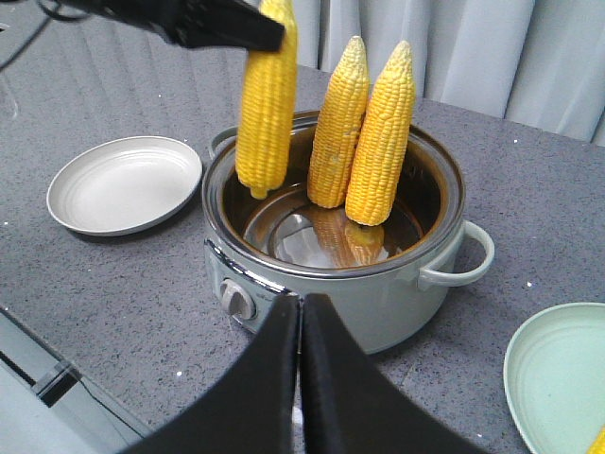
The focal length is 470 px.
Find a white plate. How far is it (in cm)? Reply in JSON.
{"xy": [129, 183], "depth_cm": 64.8}
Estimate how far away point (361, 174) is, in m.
0.462
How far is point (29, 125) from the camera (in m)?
0.781
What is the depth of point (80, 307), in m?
0.503
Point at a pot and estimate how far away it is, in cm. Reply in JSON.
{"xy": [385, 274], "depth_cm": 34.9}
